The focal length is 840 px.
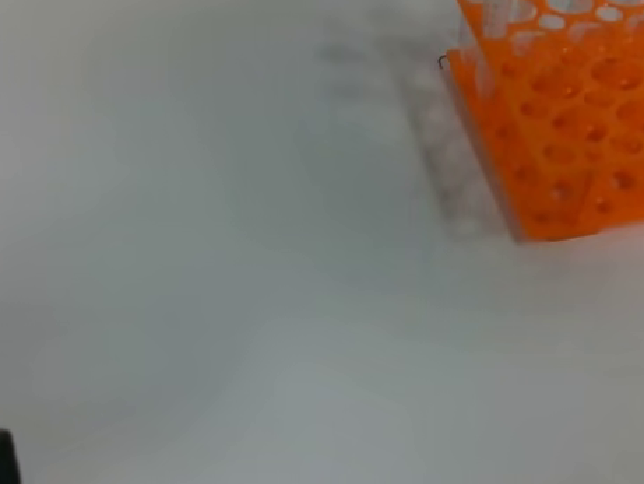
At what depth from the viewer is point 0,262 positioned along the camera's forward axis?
456 mm

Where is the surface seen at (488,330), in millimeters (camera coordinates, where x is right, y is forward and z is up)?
(85, 430, -45)

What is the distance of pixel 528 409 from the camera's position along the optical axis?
40.3cm

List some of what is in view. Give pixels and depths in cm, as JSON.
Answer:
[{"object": "rack", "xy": [623, 119], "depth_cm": 45.7}]

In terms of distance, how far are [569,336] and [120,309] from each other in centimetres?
22.9

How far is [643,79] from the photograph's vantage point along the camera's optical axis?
1.554ft

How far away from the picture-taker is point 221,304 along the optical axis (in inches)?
17.32

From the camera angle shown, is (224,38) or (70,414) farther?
(224,38)

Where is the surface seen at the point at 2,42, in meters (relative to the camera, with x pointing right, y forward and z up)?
(-0.210, 0.567, 0.130)

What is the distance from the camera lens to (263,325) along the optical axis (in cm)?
43.2

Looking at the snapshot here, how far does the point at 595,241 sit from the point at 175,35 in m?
0.301

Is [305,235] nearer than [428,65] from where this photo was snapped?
Yes

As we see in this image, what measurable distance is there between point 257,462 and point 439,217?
0.572 ft

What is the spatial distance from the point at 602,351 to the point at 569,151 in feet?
0.339

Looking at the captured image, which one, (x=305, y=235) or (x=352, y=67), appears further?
(x=352, y=67)

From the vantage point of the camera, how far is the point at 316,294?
44.4cm

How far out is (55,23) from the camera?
58.0cm

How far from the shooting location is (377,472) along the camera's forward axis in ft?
1.254
